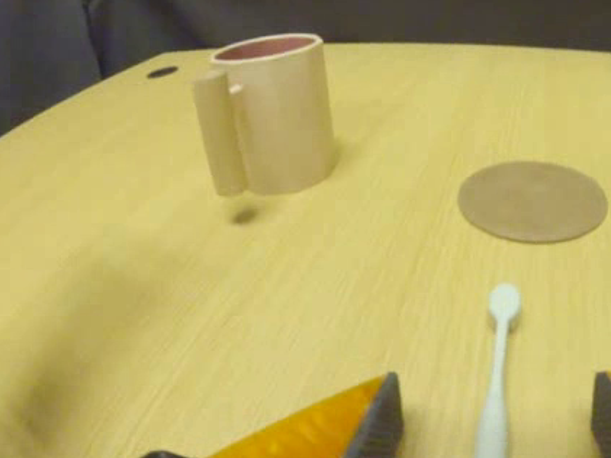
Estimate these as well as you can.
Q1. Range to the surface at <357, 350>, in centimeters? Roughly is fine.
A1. 19 centimeters

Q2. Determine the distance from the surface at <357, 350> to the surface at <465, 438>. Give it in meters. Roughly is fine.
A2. 0.06 meters

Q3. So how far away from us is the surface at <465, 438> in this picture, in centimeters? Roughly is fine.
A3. 14 centimeters

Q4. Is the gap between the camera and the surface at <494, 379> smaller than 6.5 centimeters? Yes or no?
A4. no

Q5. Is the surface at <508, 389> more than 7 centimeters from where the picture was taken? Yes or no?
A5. yes

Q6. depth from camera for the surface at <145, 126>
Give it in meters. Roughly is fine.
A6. 0.50 meters

